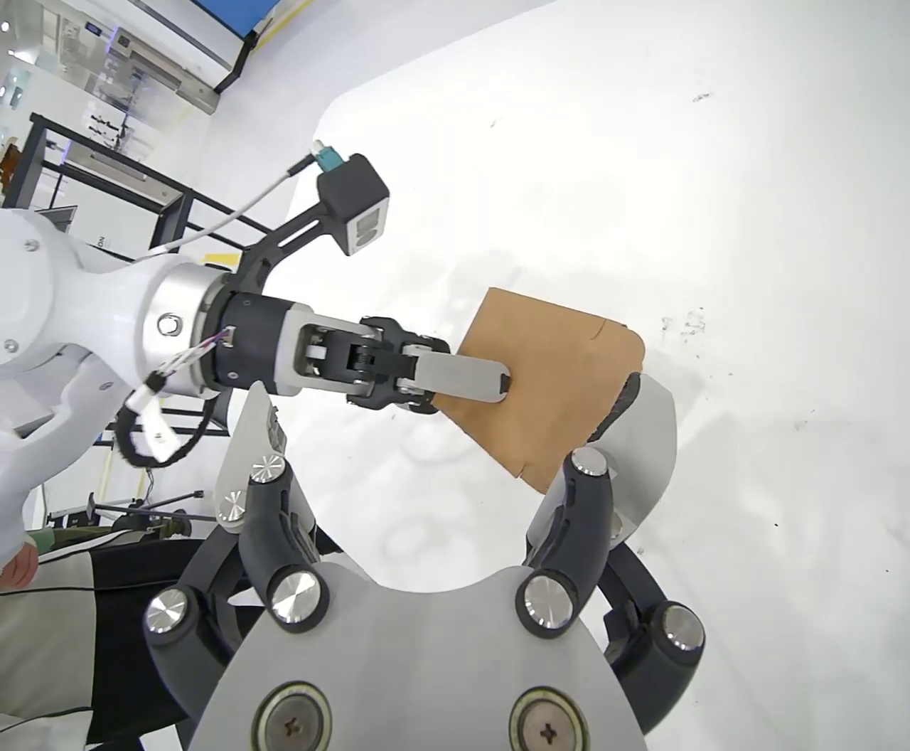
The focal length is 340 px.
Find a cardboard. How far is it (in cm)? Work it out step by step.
Position in the image: (570, 360)
Edges: (478, 444), (579, 311)
Size in pixels = sqrt((579 - 478)**2 + (444 - 311)**2) = 167 px
Real size ~ 8.7 cm
Distance from the camera = focal length * real size / size in pixels = 340 * 8.7 / 167 = 17.7 cm
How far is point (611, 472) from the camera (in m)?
0.08
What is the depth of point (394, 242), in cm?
38.5
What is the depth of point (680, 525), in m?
0.18
